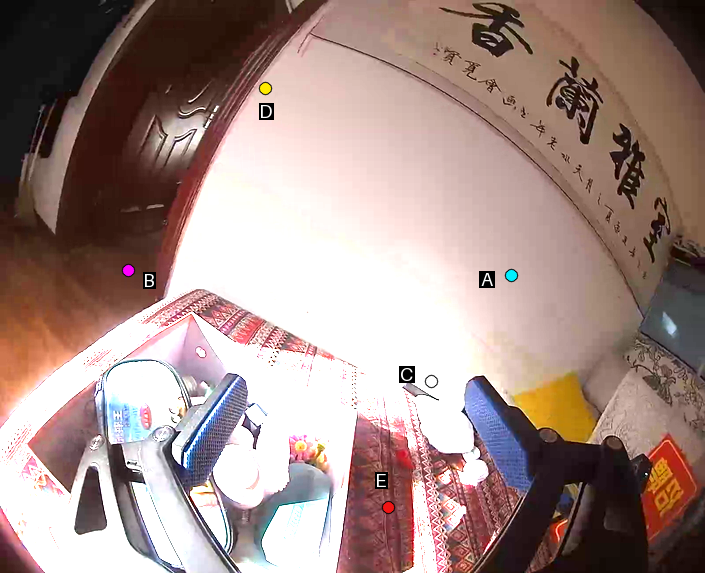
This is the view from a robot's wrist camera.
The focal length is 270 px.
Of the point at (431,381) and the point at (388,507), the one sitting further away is the point at (431,381).
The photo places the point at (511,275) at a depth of 74 centimetres.
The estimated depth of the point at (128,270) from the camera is 111 centimetres.
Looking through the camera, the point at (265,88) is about 57 centimetres away.
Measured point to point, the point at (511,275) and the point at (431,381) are 44 centimetres apart.
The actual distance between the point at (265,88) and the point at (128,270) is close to 120 centimetres.
